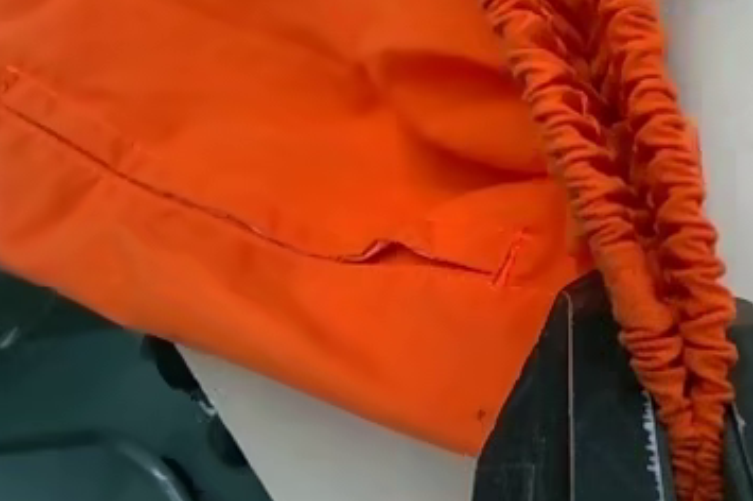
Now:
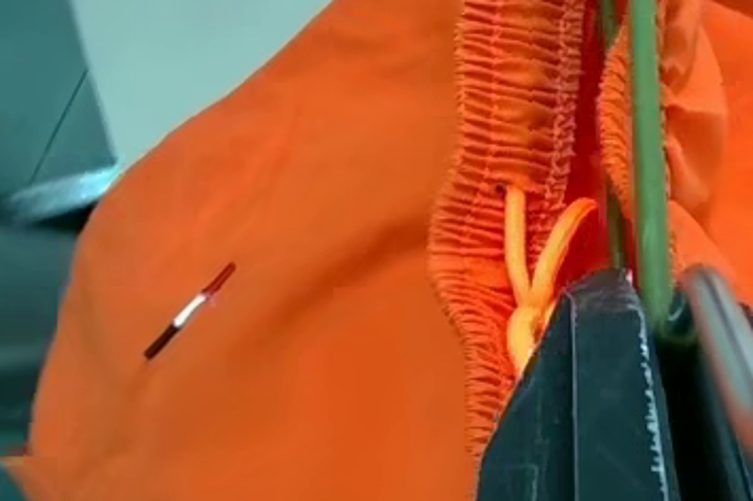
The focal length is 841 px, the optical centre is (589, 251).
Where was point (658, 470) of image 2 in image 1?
on the gripper
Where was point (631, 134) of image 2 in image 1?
moved
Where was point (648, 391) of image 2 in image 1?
on the gripper
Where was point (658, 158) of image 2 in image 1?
moved
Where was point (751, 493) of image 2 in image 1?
on the gripper
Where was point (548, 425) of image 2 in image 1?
on the gripper
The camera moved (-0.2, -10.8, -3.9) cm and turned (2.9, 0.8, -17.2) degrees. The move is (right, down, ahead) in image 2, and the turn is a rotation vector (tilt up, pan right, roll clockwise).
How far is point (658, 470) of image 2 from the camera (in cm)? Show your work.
Match in image 1: it moves with the camera, so can't triangulate
Depth ~ 6.3 cm
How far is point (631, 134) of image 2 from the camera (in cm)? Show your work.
Match in image 1: it moved, so can't triangulate
Depth ~ 10.4 cm
